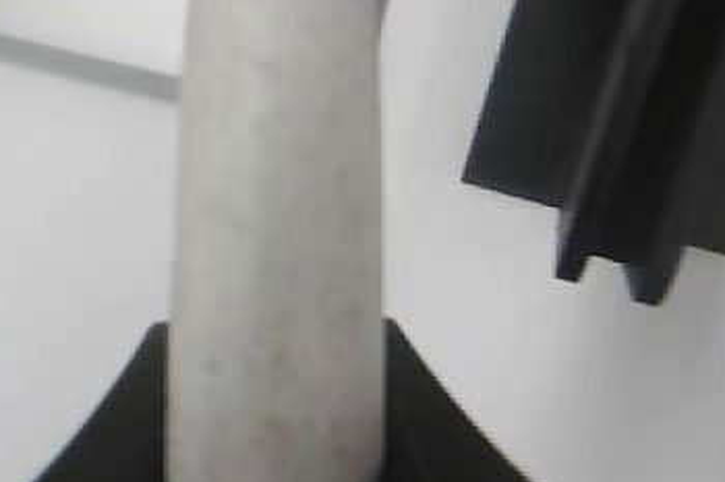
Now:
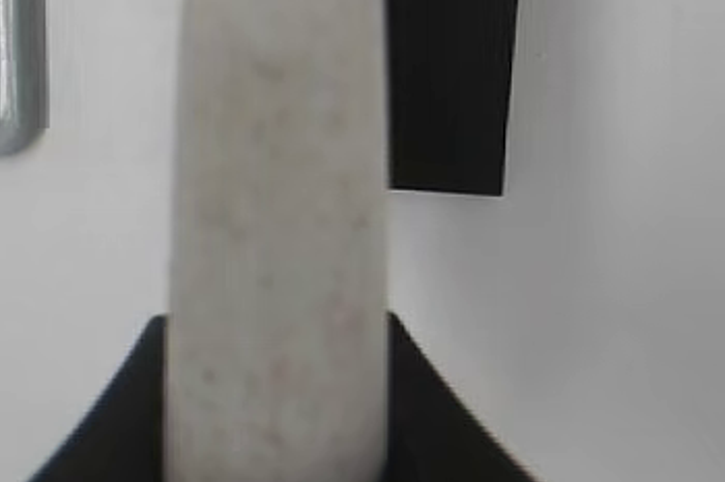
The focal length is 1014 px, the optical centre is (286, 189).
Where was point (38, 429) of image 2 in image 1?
hidden
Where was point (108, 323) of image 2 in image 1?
hidden
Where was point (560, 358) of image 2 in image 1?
out of view
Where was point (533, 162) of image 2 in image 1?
out of view
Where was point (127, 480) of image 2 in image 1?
on the gripper
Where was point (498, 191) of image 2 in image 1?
out of view
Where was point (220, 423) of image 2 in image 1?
moved
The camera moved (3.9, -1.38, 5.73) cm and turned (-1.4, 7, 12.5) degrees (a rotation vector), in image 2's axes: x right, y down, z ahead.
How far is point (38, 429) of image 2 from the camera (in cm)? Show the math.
In image 1: hidden, so can't triangulate
Depth ≈ 27.3 cm
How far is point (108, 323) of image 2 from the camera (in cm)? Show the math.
In image 1: hidden, so can't triangulate
Depth ≈ 26.6 cm
